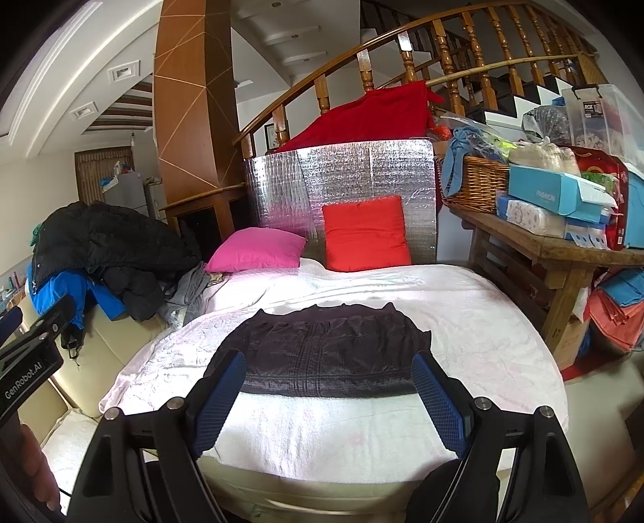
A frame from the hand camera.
Query: Give the 3D distance separating the surface at (271,87) and the white bedspread at (462,322).
Result: 4.720 m
Query: Point to a black quilted garment, then give the depth in meters.
Result: (322,354), 0.506 m
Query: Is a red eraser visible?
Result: no
Query: how far away is the surface at (450,363) from the camera in this shot
Result: 0.499 m
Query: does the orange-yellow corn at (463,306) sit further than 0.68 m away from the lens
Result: no orange-yellow corn in this image
Query: Along the viewing direction, how far away is the silver panel at (345,181)?
Result: 1.188 m
